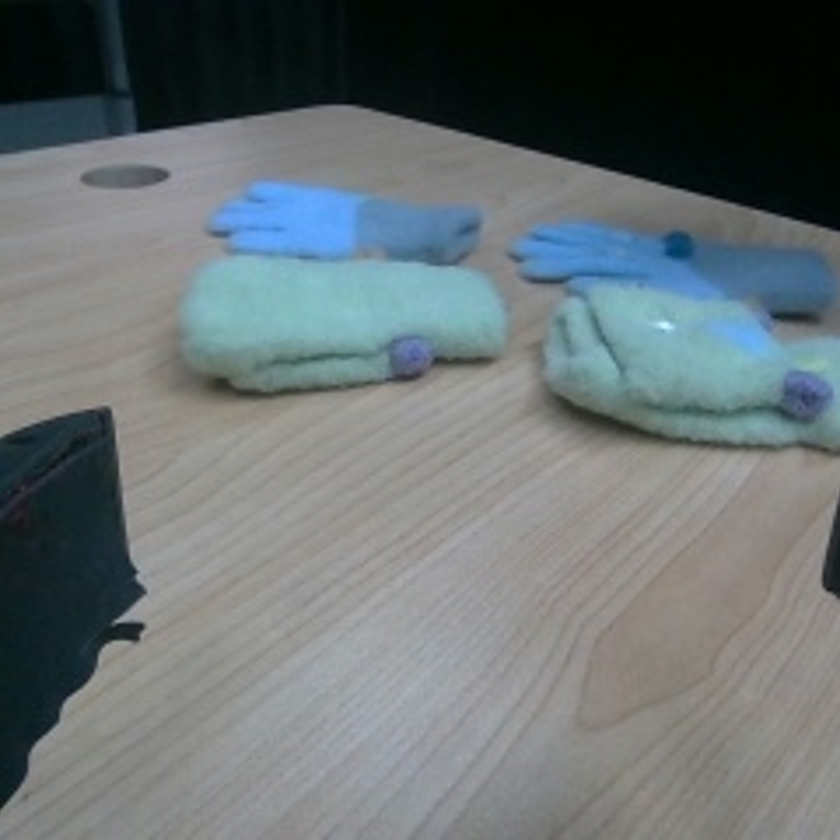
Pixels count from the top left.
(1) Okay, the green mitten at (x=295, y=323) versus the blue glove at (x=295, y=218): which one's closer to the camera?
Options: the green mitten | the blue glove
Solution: the green mitten
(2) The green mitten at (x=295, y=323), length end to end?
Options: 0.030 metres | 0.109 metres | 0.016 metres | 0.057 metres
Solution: 0.109 metres
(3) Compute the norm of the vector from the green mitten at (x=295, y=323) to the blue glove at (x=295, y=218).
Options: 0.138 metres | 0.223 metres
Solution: 0.138 metres
